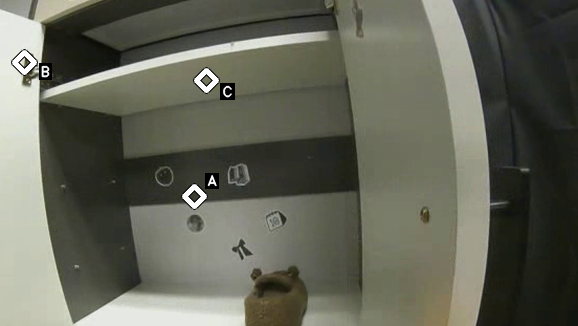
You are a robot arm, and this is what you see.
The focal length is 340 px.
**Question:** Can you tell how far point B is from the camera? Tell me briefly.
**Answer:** I'd say 0.380 m.

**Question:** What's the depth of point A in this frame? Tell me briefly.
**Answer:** Roughly 0.690 m from the viewpoint.

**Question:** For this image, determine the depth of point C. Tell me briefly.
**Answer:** Approximately 0.517 m.

